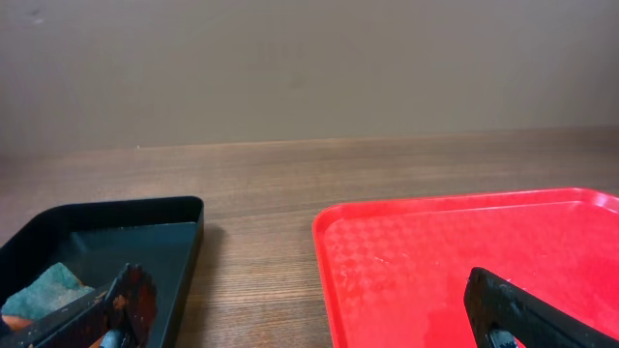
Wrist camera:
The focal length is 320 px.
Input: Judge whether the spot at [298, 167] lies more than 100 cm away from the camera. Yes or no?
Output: no
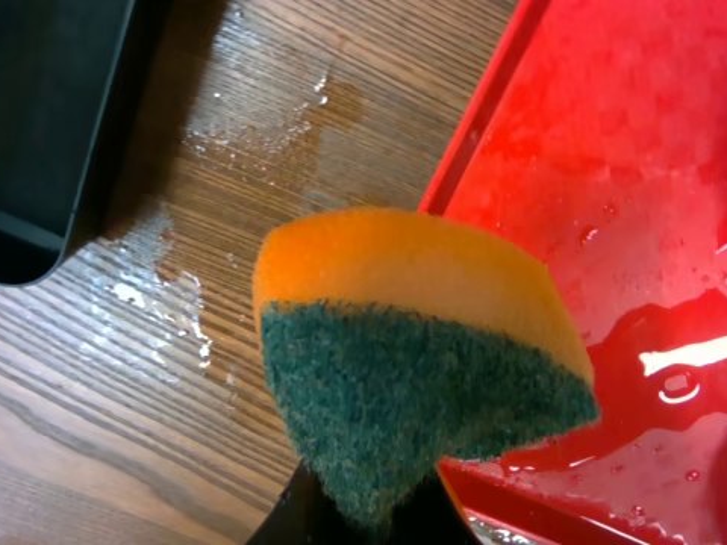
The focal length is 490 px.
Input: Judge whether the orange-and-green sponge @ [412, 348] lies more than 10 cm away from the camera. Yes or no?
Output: no
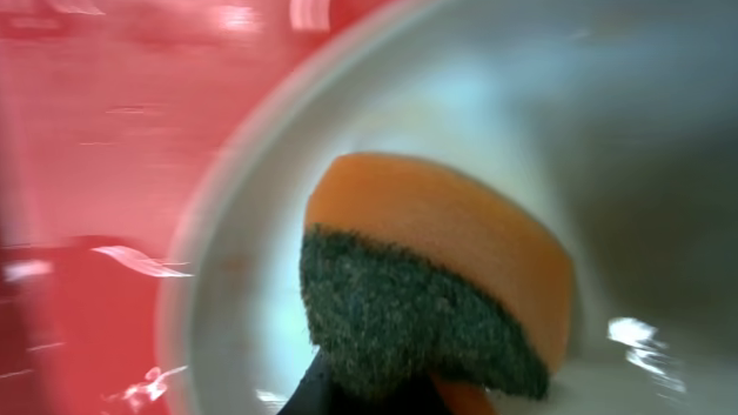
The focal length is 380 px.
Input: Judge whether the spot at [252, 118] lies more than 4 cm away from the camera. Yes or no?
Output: yes
